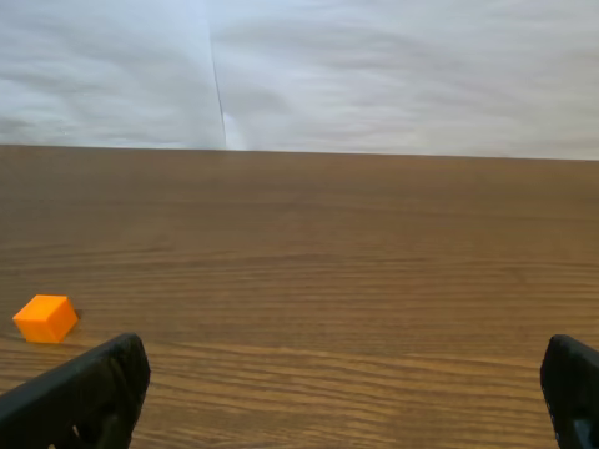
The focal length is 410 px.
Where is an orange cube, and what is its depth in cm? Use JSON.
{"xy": [44, 319], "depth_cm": 30.5}
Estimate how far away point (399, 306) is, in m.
0.35
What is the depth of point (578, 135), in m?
0.58
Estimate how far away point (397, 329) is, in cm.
32.9
